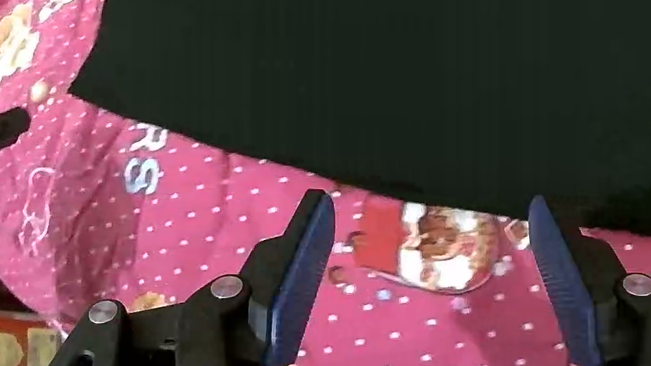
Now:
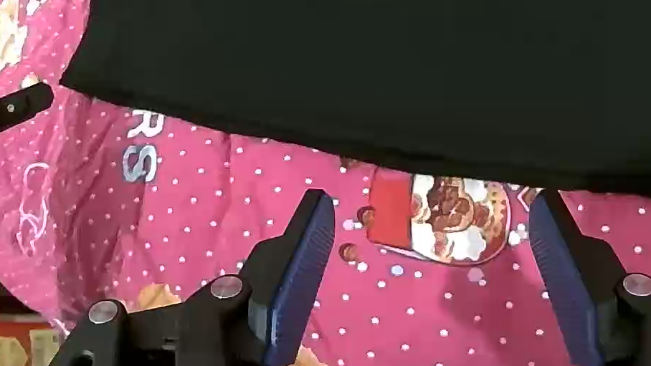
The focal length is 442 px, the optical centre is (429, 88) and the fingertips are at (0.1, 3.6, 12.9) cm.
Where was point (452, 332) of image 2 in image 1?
[435, 357]
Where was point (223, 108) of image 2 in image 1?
[225, 127]
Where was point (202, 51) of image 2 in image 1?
[207, 70]
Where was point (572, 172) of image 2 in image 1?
[562, 202]
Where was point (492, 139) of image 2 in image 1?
[483, 170]
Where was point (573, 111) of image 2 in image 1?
[564, 144]
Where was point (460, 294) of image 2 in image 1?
[444, 321]
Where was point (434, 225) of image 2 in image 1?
[422, 253]
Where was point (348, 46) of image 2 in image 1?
[347, 73]
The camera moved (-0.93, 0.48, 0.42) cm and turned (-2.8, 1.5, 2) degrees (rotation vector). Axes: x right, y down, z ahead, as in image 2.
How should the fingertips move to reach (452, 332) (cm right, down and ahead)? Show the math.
Same point in image 1: (435, 357)
Lens distortion: large, but it has little effect on this depth
Without the rotation = (435, 357) rotated by (2.8, -1.5, -2) degrees = (432, 328)
Parallax in x = 432 − 452 = -20 px
Pixels from centre = 432 − 429 = 3 px
Depth = (focal length × move right − pixels from centre × move ahead) / parallax = (442 × (-0.93) − 3 × 0.42) / (-20) = (-411.06 − 1.26) / (-20) = -412.32 / (-20) = 20.6 cm
Right of the camera ≈ 1.2 cm
Down from the camera ≈ 12.8 cm
From the fingertips = (right, down, depth) − fingertips = (1.2, 12.8, 20.6) − (0.1, 3.6, 12.9) = (1.1, 9.2, 7.7) cm
Is that point where the fingertips would close? no
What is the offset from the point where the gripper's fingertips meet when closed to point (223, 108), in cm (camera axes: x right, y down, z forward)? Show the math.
Same point in image 1: (225, 127)
Lens distortion: too large to triangulate
Estimated depth ≈ 26.1 cm
Right of the camera ≈ -13.2 cm
Down from the camera ≈ 1.3 cm
From the fingertips = (right, down, depth) − fingertips = (-13.2, 1.3, 26.1) − (0.1, 3.6, 12.9) = (-13.3, -2.3, 13.2) cm
Is that point where the fingertips would close? no
